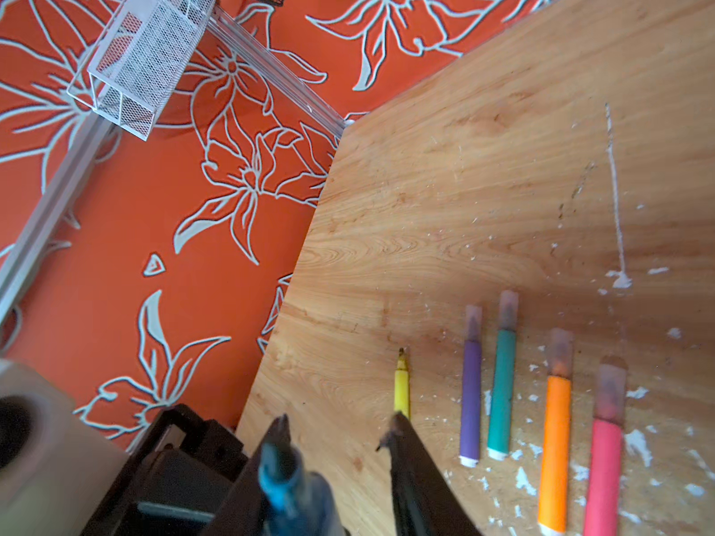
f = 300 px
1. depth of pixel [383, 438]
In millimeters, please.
Around 347 millimeters.
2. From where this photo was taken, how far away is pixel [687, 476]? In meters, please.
Around 0.191 meters.
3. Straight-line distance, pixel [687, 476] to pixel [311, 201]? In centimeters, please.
Around 71.0 centimeters.
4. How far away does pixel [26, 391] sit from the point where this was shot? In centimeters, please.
Around 8.7 centimeters.
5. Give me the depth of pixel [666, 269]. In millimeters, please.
Around 229 millimeters.
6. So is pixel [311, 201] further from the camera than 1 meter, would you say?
No.
